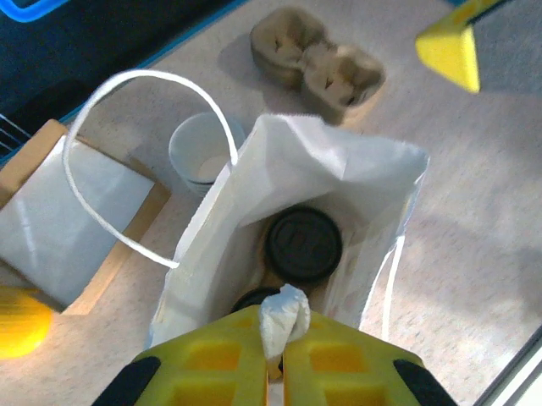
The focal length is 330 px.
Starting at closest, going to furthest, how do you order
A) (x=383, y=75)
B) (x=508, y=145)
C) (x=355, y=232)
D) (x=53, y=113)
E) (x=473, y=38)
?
(x=473, y=38)
(x=355, y=232)
(x=383, y=75)
(x=508, y=145)
(x=53, y=113)

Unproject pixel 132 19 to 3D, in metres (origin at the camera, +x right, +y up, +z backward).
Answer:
(-0.227, 0.301, -0.535)

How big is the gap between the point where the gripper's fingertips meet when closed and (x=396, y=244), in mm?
135

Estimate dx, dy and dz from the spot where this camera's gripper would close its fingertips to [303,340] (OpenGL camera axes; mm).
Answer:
(6, 5, 23)

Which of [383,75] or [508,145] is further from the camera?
[508,145]

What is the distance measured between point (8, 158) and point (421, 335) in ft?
2.280

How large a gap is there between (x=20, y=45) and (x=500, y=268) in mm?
734

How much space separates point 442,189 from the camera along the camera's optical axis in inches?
19.25

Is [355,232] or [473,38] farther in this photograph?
[355,232]

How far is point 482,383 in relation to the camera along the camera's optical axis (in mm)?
404

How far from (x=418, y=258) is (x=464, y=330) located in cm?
10.5

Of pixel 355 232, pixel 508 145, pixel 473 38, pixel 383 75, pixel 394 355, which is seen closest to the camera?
pixel 394 355

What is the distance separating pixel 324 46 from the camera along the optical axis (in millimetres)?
493

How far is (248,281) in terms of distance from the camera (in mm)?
423

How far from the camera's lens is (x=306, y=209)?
1.230ft

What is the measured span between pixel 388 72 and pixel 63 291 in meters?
0.606

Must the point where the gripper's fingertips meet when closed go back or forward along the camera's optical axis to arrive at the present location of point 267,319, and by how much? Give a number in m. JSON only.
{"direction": "back", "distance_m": 0.024}

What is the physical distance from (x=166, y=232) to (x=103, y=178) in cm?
13.0

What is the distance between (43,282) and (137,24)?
1.415 ft

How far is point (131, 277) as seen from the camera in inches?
18.41

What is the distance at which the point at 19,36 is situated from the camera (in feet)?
1.468

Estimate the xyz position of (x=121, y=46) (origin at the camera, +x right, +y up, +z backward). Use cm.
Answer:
(-25.4, 26.6, -55.6)

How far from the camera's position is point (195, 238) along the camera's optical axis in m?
0.217

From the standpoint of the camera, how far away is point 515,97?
1.756 feet

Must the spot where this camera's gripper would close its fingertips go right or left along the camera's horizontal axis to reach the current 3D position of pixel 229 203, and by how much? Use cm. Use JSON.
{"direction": "left", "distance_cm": 3.5}

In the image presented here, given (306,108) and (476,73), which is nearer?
(476,73)

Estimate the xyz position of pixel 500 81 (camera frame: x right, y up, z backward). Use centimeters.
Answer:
(10.6, 5.6, -15.1)
